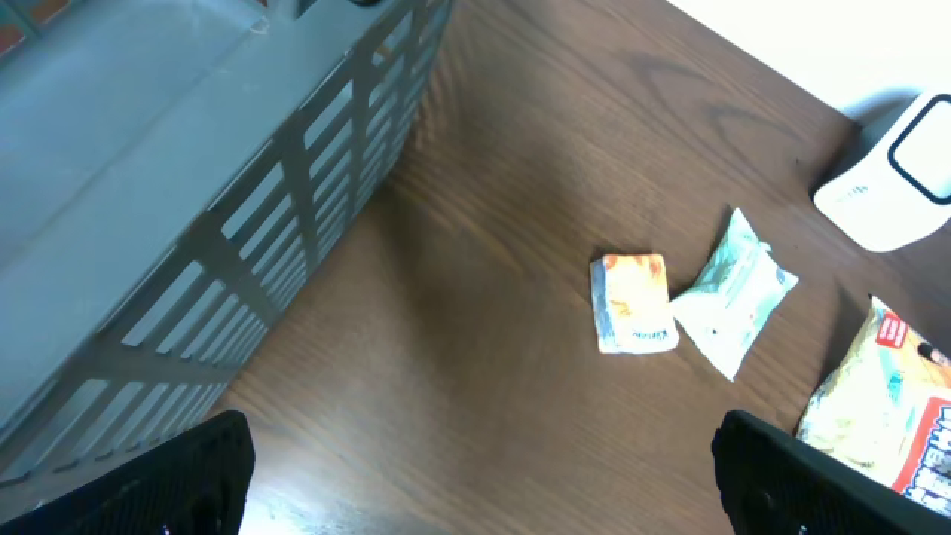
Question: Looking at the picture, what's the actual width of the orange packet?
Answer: 5.6 centimeters

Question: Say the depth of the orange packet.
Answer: 36.6 centimeters

